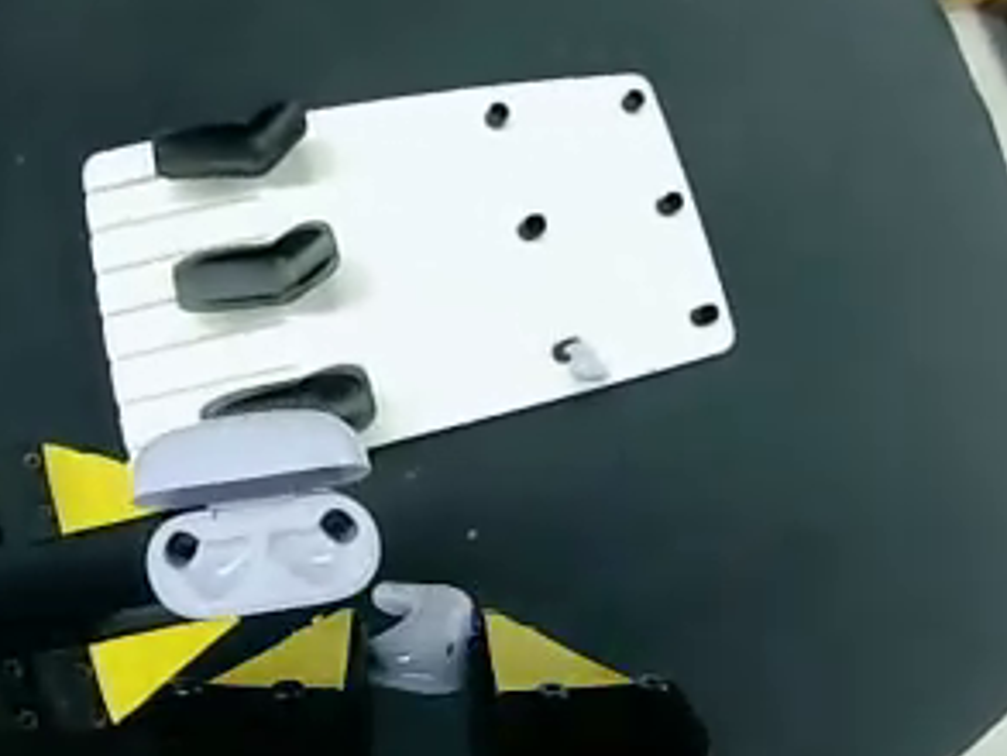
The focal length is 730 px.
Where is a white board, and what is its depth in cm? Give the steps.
Pixel: (451, 307)
Endpoints: (377, 104), (437, 432)
Span in the image = √((437 - 377)² + (432 - 104)²) = 333 px
True span ≈ 16.0 cm
Depth = focal length × true span / span in the image = 730 × 16.0 / 333 = 35.1 cm
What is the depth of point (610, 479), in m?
0.34
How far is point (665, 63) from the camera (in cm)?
39.1
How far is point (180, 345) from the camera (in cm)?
30.3
